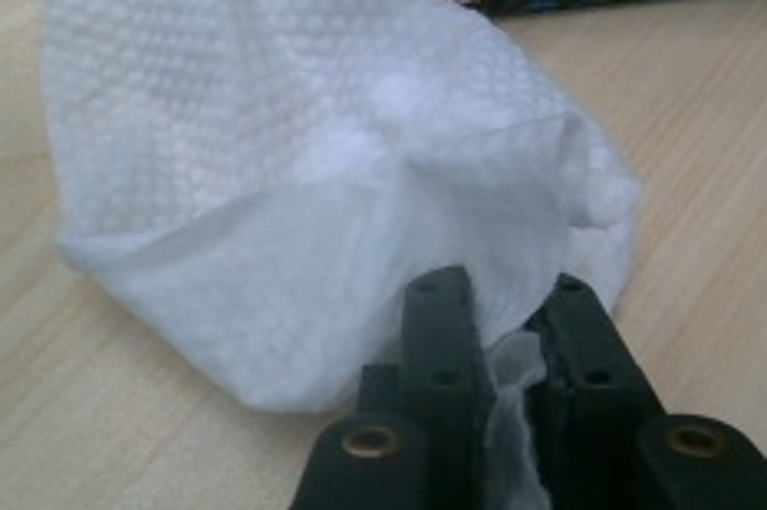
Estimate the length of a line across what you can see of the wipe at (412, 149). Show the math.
Actual size ≈ 7.9 cm
Endpoints: (54, 149), (610, 149)
Size in pixels = 610 - 54 = 556 px
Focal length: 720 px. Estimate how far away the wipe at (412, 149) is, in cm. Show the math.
Depth = focal length * actual size / size in pixels = 720 * 7.9 / 556 = 10.2 cm
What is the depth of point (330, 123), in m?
0.10
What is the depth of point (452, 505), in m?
0.07
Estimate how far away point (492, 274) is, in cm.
9.4
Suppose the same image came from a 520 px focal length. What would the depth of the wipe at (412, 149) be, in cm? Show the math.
Depth = focal length * actual size / size in pixels = 520 * 7.9 / 556 = 7.4 cm
